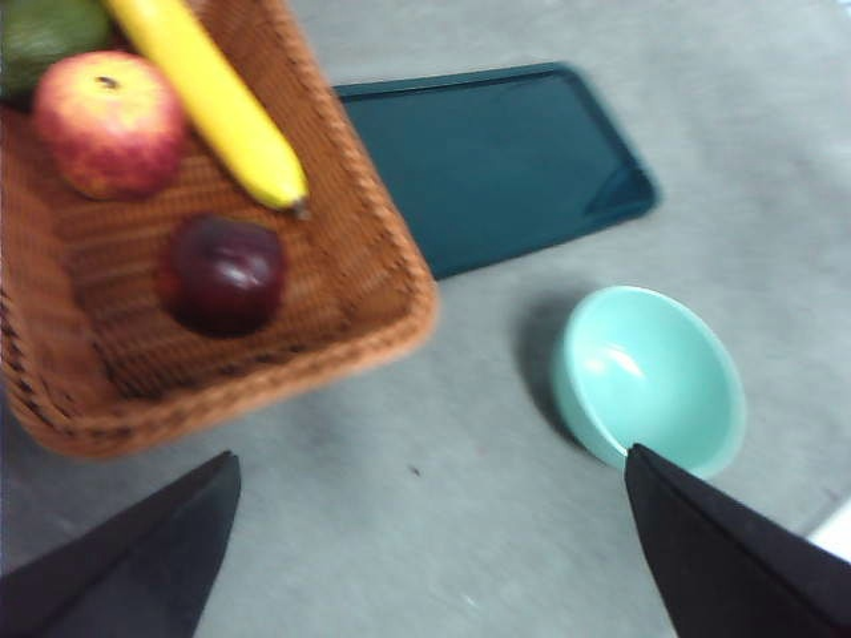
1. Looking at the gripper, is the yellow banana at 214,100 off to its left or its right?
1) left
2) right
1) left
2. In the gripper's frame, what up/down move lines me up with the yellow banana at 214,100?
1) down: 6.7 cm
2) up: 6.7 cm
2) up: 6.7 cm
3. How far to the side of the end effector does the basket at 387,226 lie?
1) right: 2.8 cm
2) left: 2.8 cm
2) left: 2.8 cm
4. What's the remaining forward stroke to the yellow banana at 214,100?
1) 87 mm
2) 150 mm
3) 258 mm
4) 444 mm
3) 258 mm
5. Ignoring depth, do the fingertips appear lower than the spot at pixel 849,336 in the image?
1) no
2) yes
2) yes
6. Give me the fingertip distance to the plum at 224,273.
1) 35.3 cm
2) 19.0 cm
2) 19.0 cm
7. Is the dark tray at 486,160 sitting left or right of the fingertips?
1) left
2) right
2) right
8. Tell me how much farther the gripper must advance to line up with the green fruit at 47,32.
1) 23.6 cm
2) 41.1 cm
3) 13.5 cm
1) 23.6 cm
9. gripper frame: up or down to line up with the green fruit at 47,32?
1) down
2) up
2) up
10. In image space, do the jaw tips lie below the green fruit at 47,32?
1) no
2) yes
2) yes
